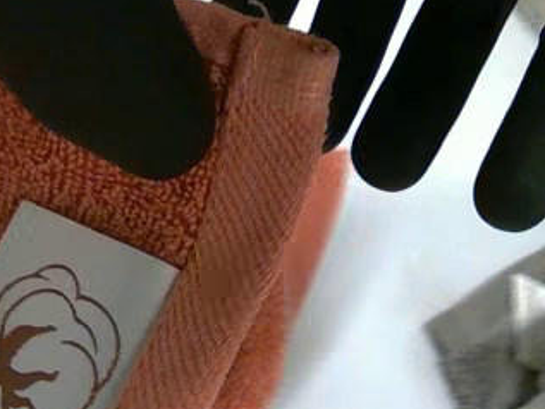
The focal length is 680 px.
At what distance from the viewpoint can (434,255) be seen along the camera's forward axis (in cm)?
31.2

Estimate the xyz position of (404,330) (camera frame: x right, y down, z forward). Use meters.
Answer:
(0.054, 0.051, 0.272)

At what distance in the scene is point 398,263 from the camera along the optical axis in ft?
0.961

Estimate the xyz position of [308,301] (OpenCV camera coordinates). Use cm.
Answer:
(1.4, 3.6, 25.1)

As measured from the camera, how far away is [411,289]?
0.945 ft

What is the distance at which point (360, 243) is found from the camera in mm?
286

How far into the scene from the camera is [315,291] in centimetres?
25.6

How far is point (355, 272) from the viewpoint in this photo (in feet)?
0.899

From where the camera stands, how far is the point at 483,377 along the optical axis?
0.847 ft

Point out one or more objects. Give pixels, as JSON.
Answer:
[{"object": "white label", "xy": [28, 363]}]

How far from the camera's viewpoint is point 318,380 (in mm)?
234
